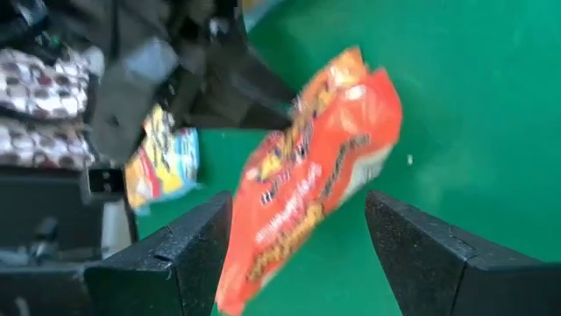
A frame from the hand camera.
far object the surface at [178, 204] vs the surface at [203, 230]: the surface at [178, 204]
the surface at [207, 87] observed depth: 17.9 centimeters
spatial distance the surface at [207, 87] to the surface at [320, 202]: 9.9 centimeters
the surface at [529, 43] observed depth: 14.4 centimeters
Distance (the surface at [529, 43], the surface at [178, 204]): 31.7 centimeters
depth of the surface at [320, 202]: 15.3 centimeters
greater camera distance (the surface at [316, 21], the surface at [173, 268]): the surface at [316, 21]
